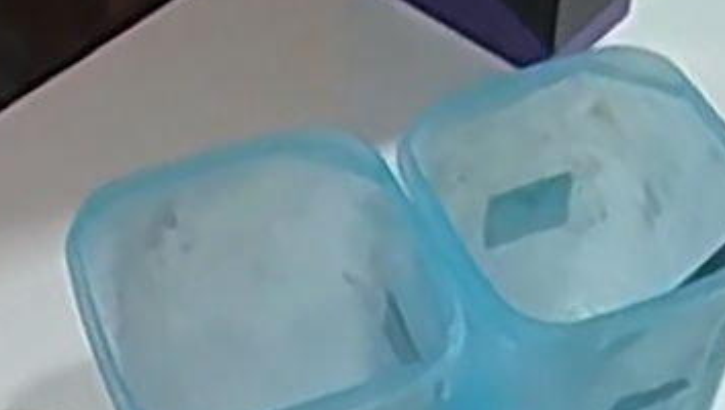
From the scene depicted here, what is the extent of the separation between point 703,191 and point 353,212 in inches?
4.35

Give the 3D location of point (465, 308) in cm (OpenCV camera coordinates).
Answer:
(2.9, 2.9, 45.7)

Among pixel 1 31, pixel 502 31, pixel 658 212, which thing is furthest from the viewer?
pixel 1 31

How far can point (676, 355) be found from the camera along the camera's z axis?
0.474 metres

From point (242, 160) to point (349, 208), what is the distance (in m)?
0.036

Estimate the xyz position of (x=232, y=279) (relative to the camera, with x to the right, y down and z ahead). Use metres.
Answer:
(-0.041, 0.023, 0.512)

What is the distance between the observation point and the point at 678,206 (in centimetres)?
52.2

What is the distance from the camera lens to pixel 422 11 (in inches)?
27.71

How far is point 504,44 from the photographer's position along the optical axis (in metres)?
0.684

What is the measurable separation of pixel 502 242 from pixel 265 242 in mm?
84

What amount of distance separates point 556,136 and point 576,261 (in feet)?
0.178

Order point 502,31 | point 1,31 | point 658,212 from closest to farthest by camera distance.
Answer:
1. point 658,212
2. point 502,31
3. point 1,31

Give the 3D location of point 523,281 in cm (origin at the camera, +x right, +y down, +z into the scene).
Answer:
(5.5, 2.6, 54.9)

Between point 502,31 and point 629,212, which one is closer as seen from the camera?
point 629,212

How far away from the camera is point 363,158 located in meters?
0.479

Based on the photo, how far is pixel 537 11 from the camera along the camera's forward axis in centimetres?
66.1

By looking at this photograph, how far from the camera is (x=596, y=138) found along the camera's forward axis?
0.525m

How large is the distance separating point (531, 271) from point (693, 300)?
98 millimetres

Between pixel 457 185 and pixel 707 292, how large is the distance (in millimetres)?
91

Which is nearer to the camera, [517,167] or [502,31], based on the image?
[517,167]

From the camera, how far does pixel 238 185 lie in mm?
485

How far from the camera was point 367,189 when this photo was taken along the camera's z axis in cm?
48.3
